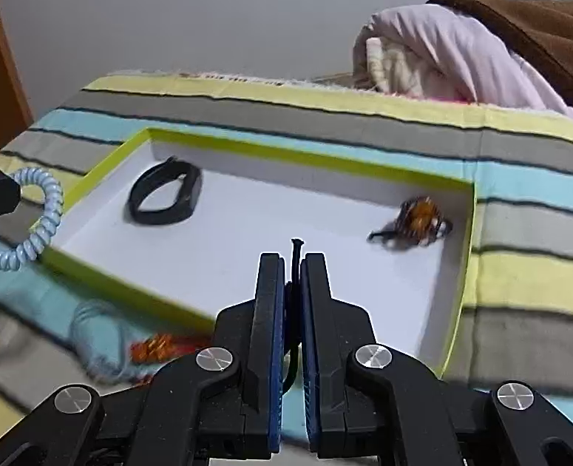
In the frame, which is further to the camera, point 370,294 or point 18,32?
point 18,32

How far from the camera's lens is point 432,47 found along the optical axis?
1.962 ft

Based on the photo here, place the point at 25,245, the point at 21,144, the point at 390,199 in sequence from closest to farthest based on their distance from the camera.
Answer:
the point at 25,245 < the point at 390,199 < the point at 21,144

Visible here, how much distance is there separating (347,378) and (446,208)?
0.827 ft

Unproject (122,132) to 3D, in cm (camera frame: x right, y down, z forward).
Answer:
(-17.1, -10.1, 44.3)

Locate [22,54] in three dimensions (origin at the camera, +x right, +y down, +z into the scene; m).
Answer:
(-0.864, -0.542, 1.212)

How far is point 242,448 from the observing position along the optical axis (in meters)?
0.071

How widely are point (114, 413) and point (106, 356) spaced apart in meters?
0.204

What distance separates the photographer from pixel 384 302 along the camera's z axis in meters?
0.267

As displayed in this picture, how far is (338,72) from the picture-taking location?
1427 millimetres

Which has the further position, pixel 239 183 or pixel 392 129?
pixel 392 129

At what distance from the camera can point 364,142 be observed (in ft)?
1.286

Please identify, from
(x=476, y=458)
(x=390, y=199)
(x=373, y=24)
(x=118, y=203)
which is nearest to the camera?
(x=476, y=458)

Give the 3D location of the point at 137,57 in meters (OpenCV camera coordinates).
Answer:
(-0.469, -0.534, 1.289)

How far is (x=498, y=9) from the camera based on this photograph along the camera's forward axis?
0.588m

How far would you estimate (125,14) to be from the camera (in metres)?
1.189

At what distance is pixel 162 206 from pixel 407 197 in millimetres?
187

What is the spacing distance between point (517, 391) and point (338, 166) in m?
0.273

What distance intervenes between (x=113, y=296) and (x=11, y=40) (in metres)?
1.344

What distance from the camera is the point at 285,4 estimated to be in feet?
4.093

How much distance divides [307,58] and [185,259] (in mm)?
1226

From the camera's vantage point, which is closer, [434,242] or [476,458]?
[476,458]

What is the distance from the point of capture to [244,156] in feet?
1.172
